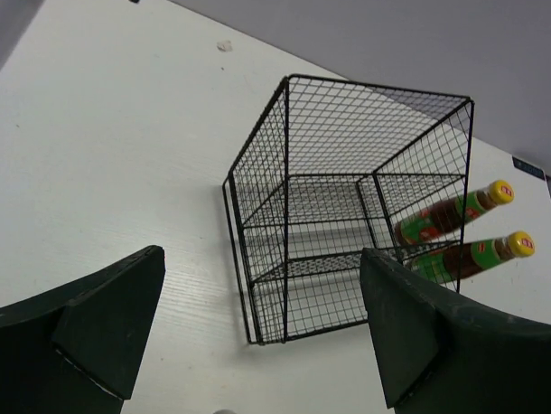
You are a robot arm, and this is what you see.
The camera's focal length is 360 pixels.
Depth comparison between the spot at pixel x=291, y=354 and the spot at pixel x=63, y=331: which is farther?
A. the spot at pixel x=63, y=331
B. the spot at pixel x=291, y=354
B
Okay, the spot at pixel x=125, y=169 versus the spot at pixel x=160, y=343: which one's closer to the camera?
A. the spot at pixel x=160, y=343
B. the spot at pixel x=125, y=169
A
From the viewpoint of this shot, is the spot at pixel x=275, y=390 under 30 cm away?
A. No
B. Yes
A
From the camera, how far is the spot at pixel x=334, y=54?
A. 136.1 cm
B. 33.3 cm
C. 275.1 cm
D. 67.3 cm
D
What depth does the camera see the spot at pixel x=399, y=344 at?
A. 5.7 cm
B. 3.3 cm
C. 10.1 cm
C
